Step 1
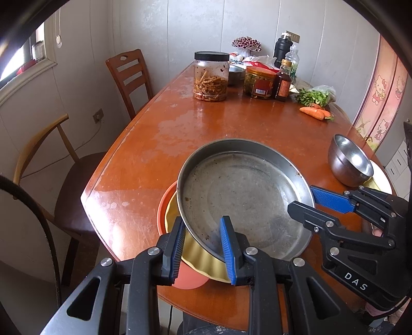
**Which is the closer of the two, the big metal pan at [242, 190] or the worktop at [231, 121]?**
the big metal pan

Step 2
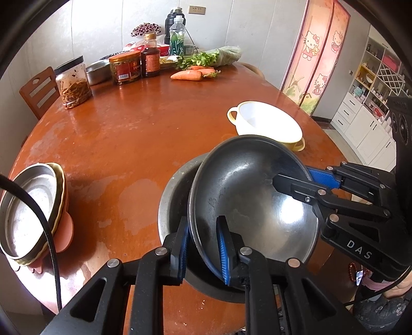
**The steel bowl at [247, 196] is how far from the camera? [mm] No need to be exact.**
about 140 millimetres

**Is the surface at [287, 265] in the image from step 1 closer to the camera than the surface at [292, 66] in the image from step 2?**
yes

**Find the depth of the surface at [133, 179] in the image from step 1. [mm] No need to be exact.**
about 222 millimetres

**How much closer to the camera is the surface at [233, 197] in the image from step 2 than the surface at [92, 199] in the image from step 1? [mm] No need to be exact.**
60 millimetres

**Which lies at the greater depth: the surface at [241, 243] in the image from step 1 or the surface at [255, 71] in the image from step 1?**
the surface at [255, 71] in the image from step 1

